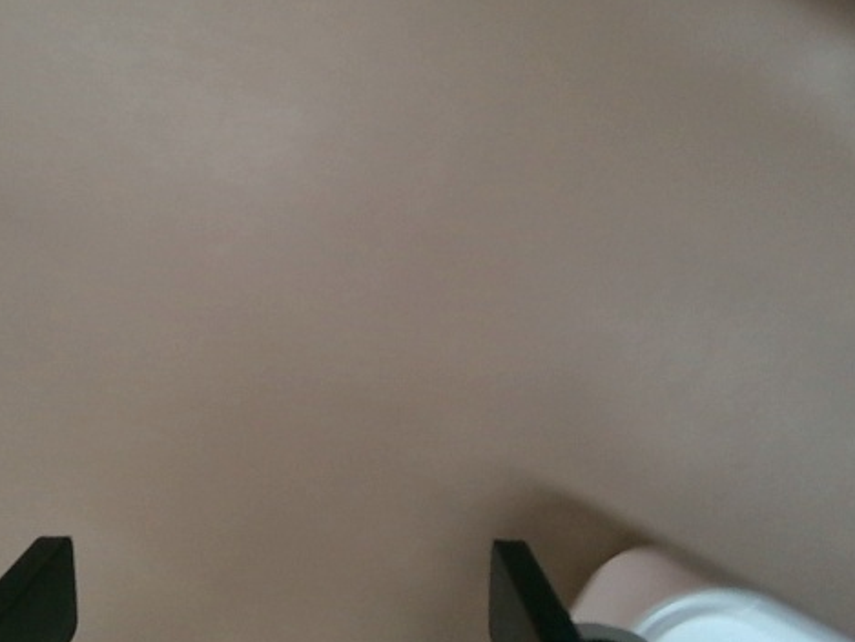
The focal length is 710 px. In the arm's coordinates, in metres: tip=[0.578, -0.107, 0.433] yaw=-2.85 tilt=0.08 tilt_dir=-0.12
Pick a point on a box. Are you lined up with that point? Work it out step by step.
Box: at (731, 622)
Spot straight below the gripper: (354, 356)
Offset right in the picture ≈ 0.238 m
Offset up in the picture ≈ -0.151 m
Picture right, in the arm's axes = (cos(yaw), sin(yaw)) = (cos(-2.85), sin(-2.85)) = (-0.958, -0.287)
Picture up, in the arm's axes = (-sin(yaw), cos(yaw)) = (0.287, -0.958)
Move = offset right * picture right + offset up * picture up = 0.238 * (-0.958, -0.287) + (-0.151) * (0.287, -0.958) = (-0.271, 0.076) m
New position = tip + move = (0.578, -0.107) + (-0.271, 0.076) = (0.307, -0.031) m
Distance to move = sqrt((-0.271)^2 + 0.076^2) = 0.281 m
Lined up (within 0.02 m)? 0.281 >= 0.02, so no
